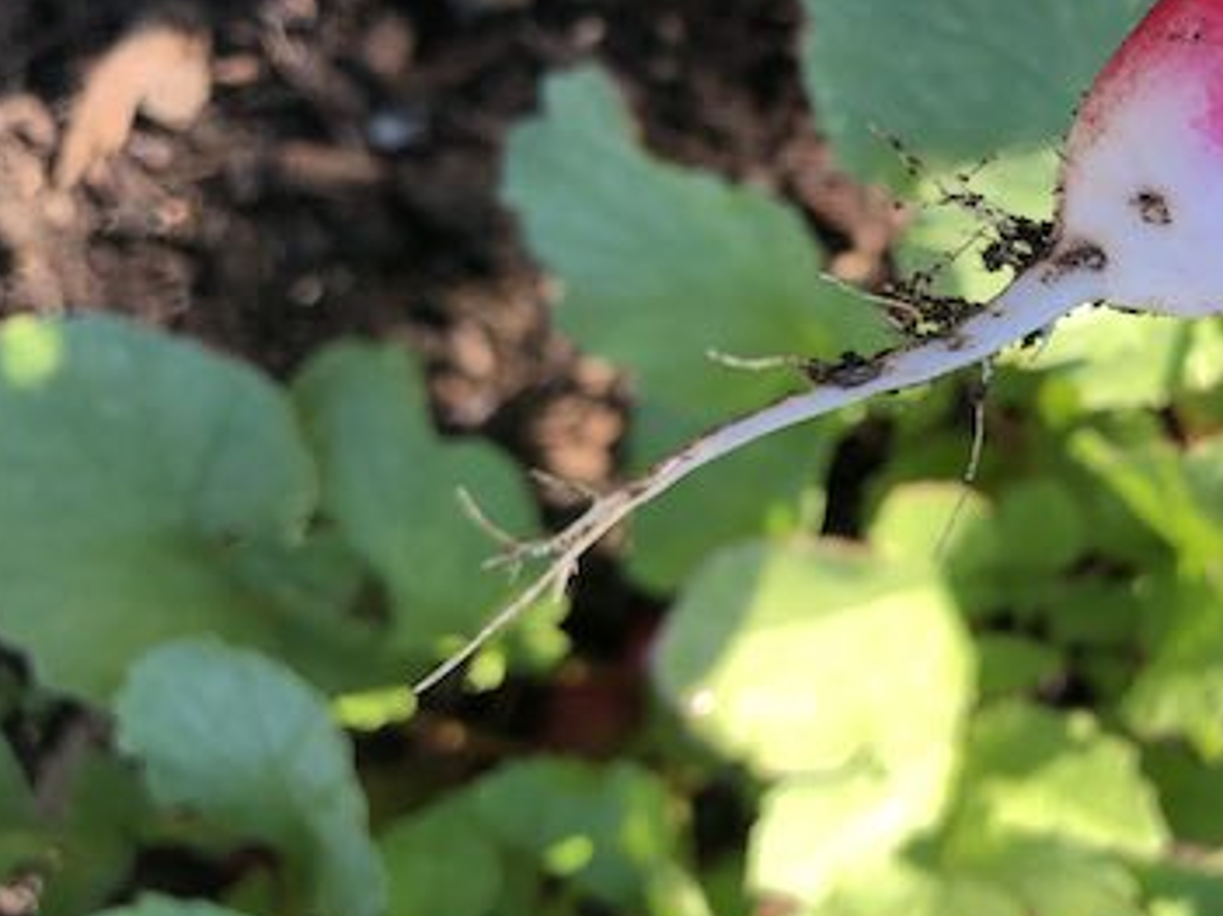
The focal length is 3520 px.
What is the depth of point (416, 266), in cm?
30.4
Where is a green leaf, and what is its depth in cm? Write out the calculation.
Location: (677, 308)
Edges: (566, 78), (782, 524)
Span in pixels = √((782 − 566)² + (524 − 78)²) = 496 px
True span ≈ 3.8 cm
Depth = focal length × true span ÷ span in pixels = 3520 × 3.8 ÷ 496 = 27.0 cm
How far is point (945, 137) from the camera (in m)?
0.260
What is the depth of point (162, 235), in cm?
30.0
